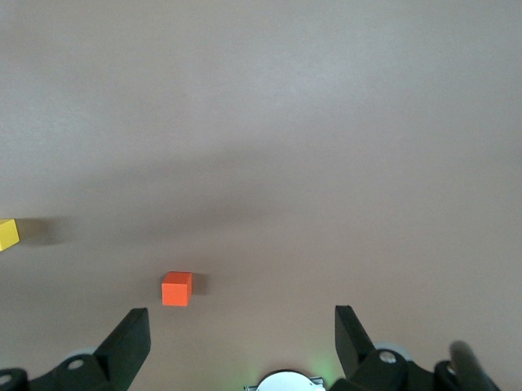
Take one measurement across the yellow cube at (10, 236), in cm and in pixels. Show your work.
Actual size ~ 5.5 cm
Opposite edges: (10, 219), (10, 247)
Size in pixels = 247 - 219 = 28 px
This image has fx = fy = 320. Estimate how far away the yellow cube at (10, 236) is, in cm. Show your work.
Depth = focal length * actual size / size in pixels = 320 * 5.5 / 28 = 62.9 cm
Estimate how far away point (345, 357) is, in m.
0.127
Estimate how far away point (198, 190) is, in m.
0.620
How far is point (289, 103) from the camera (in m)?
0.578
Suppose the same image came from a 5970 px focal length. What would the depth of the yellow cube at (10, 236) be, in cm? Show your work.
Depth = focal length * actual size / size in pixels = 5970 * 5.5 / 28 = 1172.7 cm
